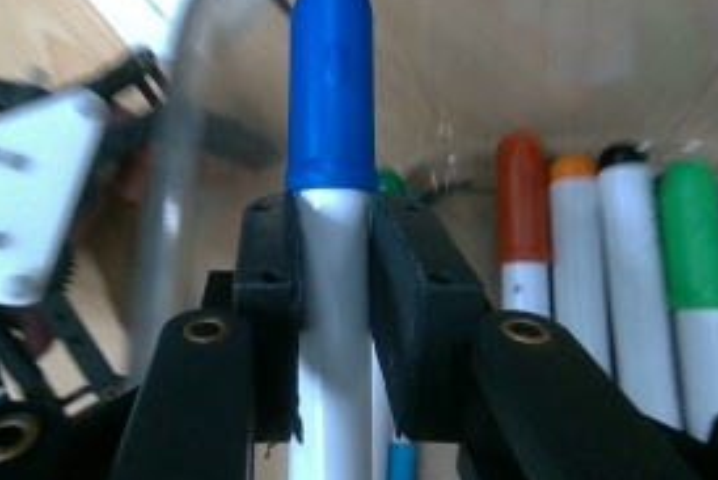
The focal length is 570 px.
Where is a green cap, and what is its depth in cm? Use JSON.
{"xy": [693, 198], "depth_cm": 17.3}
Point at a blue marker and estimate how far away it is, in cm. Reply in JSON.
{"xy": [328, 174], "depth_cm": 9.9}
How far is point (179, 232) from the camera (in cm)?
12.0
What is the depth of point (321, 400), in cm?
9.2
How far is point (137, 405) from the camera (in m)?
0.06
